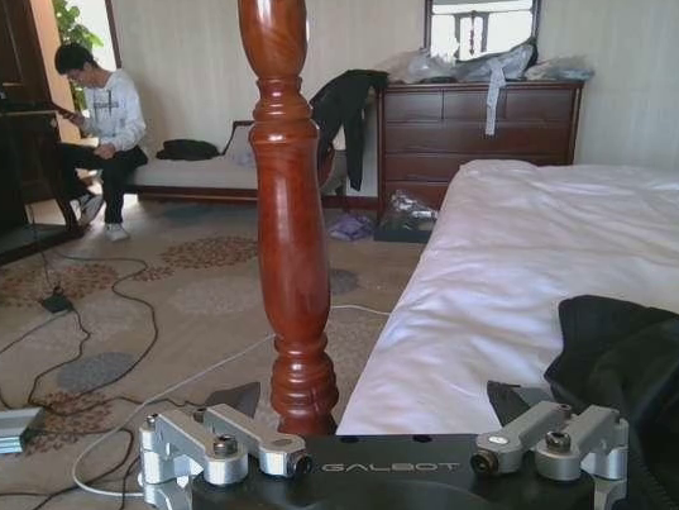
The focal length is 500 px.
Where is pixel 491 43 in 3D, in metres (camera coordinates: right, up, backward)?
(0.965, 1.340, -3.194)

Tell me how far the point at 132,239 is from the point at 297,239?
274.1 cm

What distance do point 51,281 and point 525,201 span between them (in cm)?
228.7

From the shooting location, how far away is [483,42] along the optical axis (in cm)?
320.1

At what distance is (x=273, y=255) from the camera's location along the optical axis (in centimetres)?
66.4

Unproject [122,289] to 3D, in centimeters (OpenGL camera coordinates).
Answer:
(-102.3, -16.2, -235.5)

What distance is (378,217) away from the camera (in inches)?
126.42

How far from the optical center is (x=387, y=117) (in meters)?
3.102

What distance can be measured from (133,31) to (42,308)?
8.479 ft

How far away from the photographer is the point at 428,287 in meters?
0.679

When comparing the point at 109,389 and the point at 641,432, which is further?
the point at 109,389

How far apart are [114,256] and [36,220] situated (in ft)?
2.922

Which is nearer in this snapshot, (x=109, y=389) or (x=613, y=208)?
(x=613, y=208)

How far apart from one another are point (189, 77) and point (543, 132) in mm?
2596

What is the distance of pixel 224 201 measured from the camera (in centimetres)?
329.1

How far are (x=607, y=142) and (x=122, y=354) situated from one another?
122.31 inches

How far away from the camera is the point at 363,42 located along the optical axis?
344.5 centimetres

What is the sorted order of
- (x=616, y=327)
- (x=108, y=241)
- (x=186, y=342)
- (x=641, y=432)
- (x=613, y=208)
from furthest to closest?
(x=108, y=241) → (x=186, y=342) → (x=613, y=208) → (x=616, y=327) → (x=641, y=432)

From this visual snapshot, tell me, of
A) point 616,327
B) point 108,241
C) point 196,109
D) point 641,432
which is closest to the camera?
point 641,432

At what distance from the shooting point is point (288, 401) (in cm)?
72.3

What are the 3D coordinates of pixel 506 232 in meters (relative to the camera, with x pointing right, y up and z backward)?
(0.295, 0.040, -0.876)

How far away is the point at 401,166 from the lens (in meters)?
3.165

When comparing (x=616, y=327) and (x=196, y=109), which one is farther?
(x=196, y=109)
